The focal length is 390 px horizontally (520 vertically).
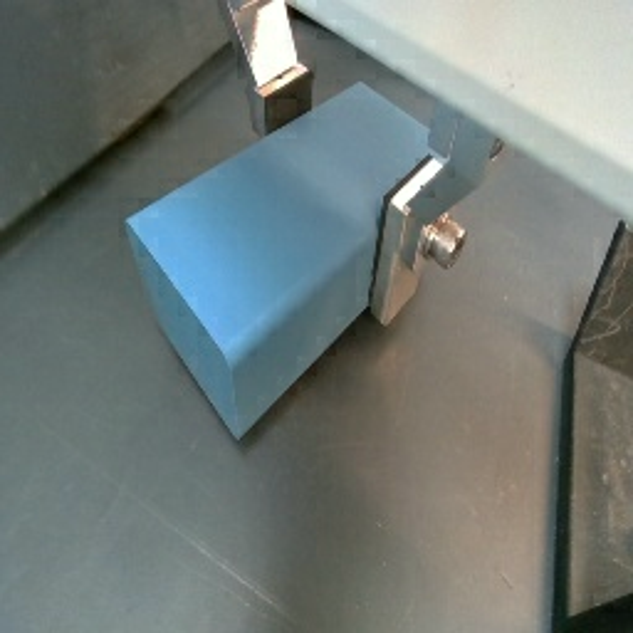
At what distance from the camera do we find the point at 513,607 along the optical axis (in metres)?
0.104

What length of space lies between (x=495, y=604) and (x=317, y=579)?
0.159 ft

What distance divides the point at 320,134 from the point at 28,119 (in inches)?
4.65

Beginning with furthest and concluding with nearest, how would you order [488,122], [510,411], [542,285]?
[542,285] → [510,411] → [488,122]

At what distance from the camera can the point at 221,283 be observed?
10.7cm

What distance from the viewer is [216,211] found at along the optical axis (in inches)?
4.76

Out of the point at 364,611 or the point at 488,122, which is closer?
the point at 488,122

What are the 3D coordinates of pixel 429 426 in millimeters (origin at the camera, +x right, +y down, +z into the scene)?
(40, 27, 128)

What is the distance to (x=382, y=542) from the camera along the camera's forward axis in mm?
109

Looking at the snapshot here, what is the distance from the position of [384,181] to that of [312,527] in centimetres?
8.8

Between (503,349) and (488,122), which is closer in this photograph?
(488,122)

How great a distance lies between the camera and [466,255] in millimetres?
169

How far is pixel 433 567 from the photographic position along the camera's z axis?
10.7cm

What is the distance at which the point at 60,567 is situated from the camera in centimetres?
10.1

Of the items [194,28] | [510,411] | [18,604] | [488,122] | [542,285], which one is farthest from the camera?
[194,28]

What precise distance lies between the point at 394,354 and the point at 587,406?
64mm

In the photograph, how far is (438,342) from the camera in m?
0.145

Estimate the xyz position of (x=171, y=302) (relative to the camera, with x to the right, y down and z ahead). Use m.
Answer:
(-0.040, -0.004, 0.114)

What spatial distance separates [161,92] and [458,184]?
162 millimetres

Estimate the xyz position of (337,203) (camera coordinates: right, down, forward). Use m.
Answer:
(0.009, -0.028, 0.127)

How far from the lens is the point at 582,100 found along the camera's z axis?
0.053 m

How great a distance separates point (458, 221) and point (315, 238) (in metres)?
0.093

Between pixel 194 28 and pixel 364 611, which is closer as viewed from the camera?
pixel 364 611
